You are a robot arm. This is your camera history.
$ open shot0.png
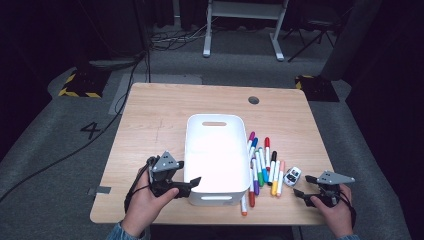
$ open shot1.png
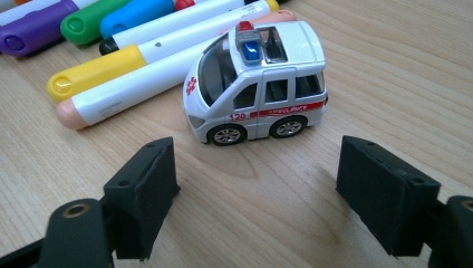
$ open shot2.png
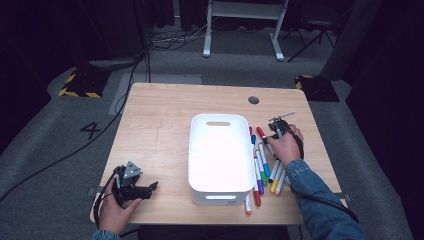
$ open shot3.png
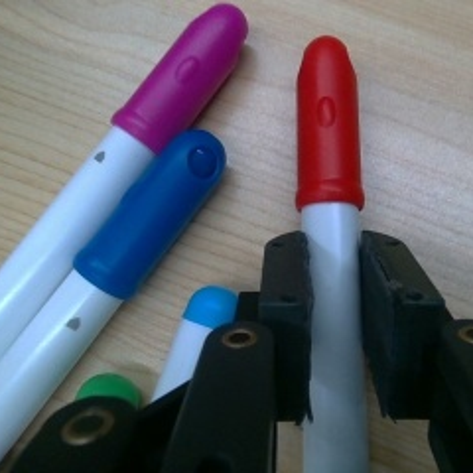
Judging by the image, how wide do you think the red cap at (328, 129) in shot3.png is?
1.3 centimeters
